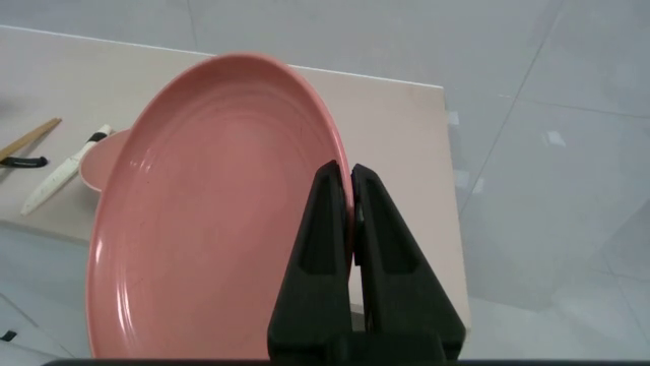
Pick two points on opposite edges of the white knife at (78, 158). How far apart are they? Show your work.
Real size ~ 18.4 cm
Edge pixels: (21, 213), (111, 128)
Size in pixels = sqrt((111 - 21)**2 + (213 - 128)**2) = 124 px
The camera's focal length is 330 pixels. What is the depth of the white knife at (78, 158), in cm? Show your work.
Distance = focal length * real size / size in pixels = 330 * 18.4 / 124 = 49.0 cm
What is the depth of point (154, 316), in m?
0.170
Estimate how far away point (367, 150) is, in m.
0.561
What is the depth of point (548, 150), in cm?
81.2
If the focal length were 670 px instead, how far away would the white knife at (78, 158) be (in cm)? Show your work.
Distance = focal length * real size / size in pixels = 670 * 18.4 / 124 = 99.4 cm
